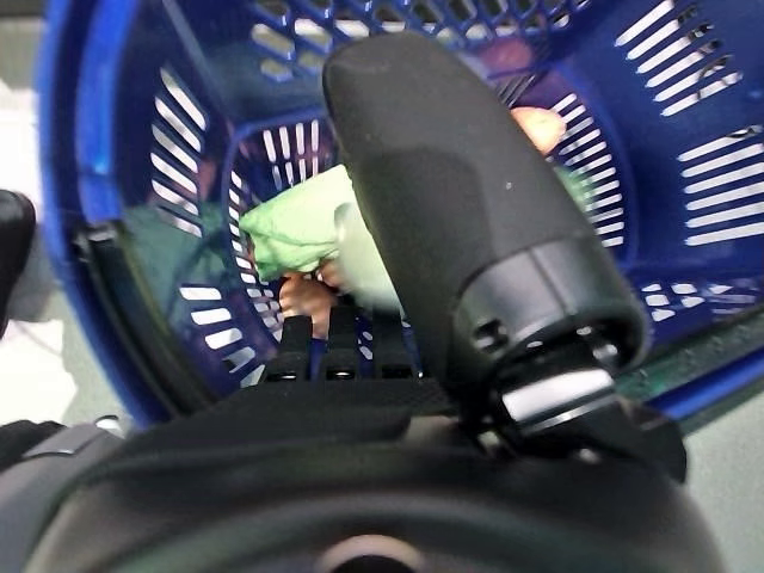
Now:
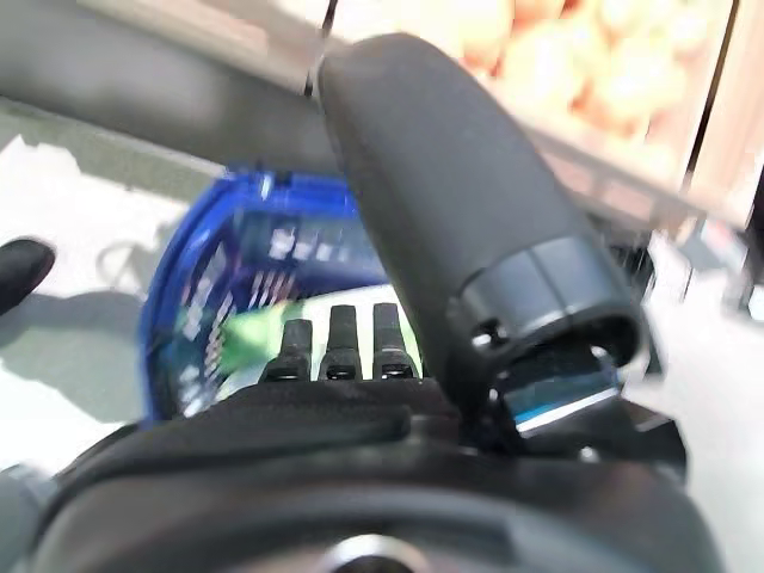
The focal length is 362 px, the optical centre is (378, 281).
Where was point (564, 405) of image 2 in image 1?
moved
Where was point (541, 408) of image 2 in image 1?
moved
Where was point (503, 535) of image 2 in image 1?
on the gripper
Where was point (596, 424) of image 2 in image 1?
on the gripper
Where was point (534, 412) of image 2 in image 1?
moved
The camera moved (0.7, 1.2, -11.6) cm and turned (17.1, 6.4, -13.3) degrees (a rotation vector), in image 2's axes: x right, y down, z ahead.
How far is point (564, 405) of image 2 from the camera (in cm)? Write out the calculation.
Same point in image 1: it moved, so can't triangulate
Estimated depth ≈ 5.3 cm
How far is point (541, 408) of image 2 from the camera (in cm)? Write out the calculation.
Same point in image 1: it moved, so can't triangulate
Estimated depth ≈ 5.3 cm
